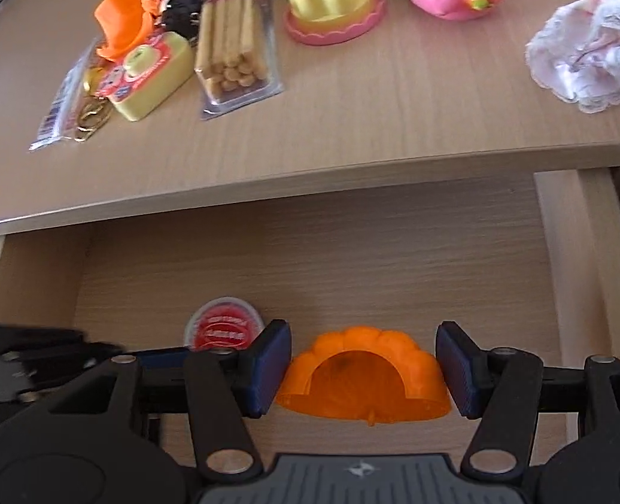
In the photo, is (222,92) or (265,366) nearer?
(265,366)

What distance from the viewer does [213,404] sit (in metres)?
0.08

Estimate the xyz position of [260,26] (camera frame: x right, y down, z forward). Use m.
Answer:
(-0.030, -0.125, 0.232)

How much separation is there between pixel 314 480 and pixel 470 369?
52 mm

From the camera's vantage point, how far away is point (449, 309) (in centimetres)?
28.7

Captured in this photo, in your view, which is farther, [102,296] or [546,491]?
[102,296]

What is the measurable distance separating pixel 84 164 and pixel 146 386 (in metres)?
0.22

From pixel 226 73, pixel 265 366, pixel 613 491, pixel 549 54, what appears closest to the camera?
pixel 613 491

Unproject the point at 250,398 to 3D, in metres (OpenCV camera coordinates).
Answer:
(-0.013, 0.031, 0.093)

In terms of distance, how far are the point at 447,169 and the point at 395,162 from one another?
23 mm

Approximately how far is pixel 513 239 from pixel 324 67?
0.558ft

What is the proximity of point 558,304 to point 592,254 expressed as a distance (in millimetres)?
91

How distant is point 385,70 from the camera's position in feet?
0.69

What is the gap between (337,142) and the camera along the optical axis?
199mm

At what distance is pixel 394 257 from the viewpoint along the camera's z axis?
31.6 centimetres

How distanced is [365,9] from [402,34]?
0.03 m

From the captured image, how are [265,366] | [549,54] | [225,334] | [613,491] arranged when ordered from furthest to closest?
1. [225,334]
2. [549,54]
3. [265,366]
4. [613,491]

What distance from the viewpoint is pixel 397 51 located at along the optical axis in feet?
0.69

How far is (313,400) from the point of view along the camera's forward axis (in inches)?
4.75

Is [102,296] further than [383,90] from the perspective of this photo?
Yes

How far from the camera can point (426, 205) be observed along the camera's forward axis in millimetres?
321

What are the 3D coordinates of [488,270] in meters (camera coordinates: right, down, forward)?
(0.118, 0.013, 0.287)

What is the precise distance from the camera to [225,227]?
14.44 inches
